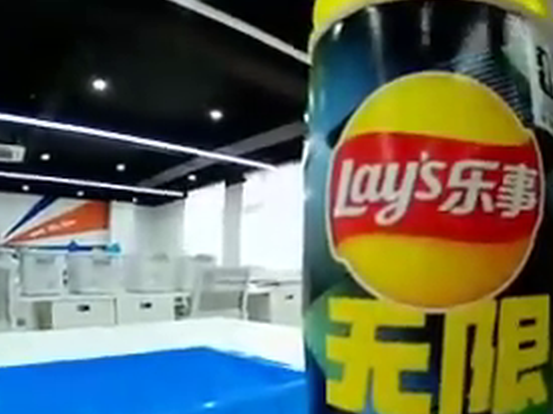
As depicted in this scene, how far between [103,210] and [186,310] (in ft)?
16.917

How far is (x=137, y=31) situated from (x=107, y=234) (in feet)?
14.350

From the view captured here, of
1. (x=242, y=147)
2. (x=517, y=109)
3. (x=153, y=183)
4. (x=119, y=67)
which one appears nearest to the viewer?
(x=517, y=109)

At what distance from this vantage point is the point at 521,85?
0.067 meters

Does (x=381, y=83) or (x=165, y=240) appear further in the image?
(x=165, y=240)

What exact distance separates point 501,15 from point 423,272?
0.181 feet

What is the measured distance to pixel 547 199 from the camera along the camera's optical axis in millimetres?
65

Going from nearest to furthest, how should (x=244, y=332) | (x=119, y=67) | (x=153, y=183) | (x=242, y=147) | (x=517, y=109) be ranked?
(x=517, y=109), (x=244, y=332), (x=119, y=67), (x=242, y=147), (x=153, y=183)

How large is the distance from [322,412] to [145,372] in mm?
308

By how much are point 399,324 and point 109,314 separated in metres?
2.508

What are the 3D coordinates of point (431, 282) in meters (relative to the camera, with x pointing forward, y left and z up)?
(0.066, -0.025, -0.013)

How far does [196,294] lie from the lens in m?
2.703

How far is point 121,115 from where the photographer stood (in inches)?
200.66

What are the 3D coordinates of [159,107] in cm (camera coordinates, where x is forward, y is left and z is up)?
(495.6, 148.9, 118.8)

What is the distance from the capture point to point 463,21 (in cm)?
7.1

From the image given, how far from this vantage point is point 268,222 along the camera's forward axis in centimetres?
600.9

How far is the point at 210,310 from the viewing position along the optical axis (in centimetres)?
274.6

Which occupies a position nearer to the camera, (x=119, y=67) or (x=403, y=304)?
(x=403, y=304)

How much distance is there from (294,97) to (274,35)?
141.1cm

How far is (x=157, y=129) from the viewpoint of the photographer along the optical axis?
5.567 meters

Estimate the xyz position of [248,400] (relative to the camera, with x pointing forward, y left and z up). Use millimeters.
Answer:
(218, 22, -104)

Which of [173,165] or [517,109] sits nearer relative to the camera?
[517,109]

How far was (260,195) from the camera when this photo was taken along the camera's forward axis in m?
6.188
